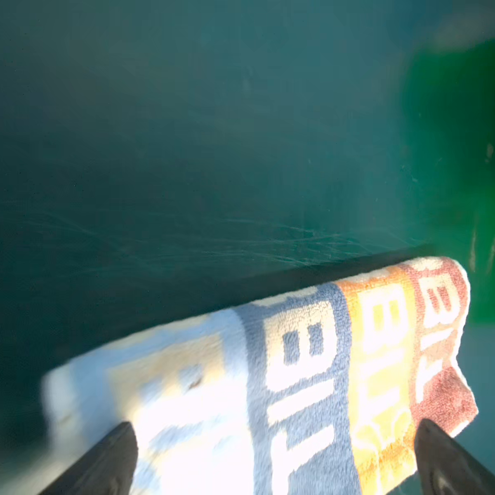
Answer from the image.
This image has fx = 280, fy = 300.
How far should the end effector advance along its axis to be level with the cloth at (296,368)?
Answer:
About 3.4 centimeters
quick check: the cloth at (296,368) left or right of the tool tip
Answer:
Right
